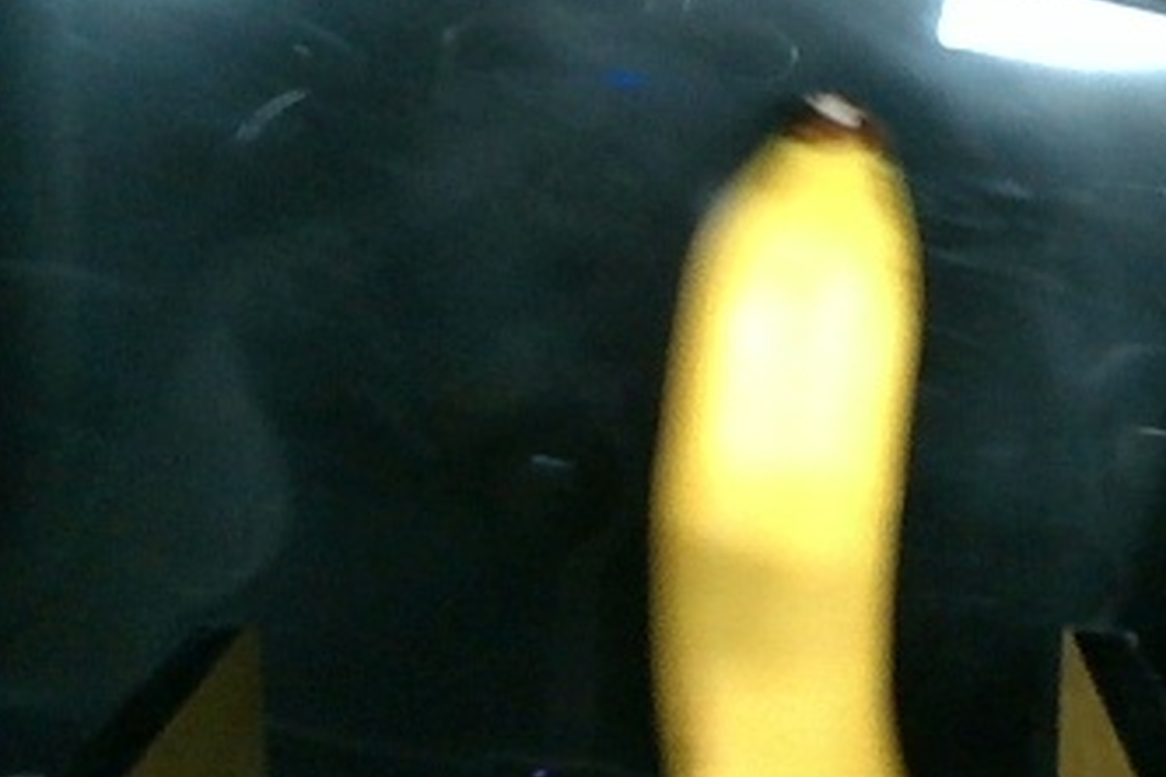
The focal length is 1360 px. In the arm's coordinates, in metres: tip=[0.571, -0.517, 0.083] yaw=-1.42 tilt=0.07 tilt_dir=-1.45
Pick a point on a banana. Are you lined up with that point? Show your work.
Banana: at (786, 565)
Going straight down, the gripper lands at: (660, 549)
Gap right in the image ≈ 0.019 m
Gap up in the image ≈ -0.001 m
Image right, in the arm's axes = (cos(yaw), sin(yaw)) = (cos(-1.42), sin(-1.42)) = (0.150, -0.989)
Image up, in the arm's axes = (-sin(yaw), cos(yaw)) = (0.989, 0.150)
Move = gap right × image right + gap up × image up = 0.019 × (0.150, -0.989) + (-0.001) × (0.989, 0.150) = (0.002, -0.019) m
New position = tip + move = (0.571, -0.517) + (0.002, -0.019) = (0.573, -0.536) m
Length of the move = √(0.002² + (-0.019)²) = 0.019 m
Lined up (within 0.02 m)? 0.019 < 0.02, so yes
